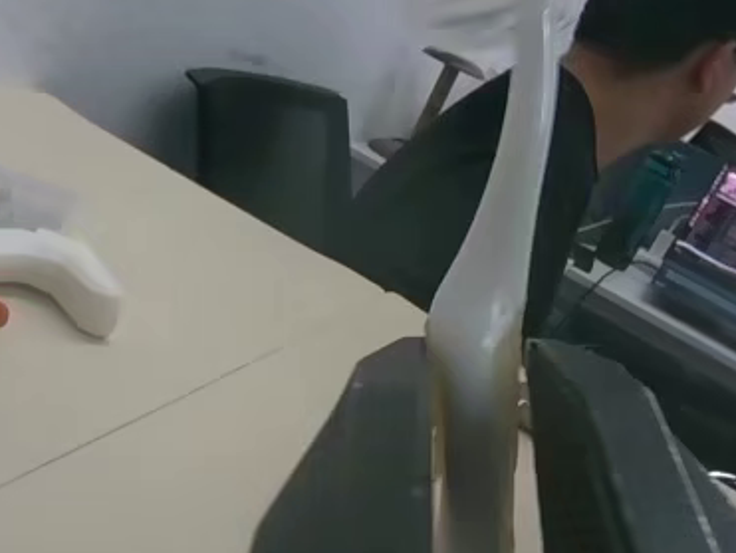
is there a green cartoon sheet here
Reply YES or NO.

NO.

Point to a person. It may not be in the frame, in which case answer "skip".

(665, 58)

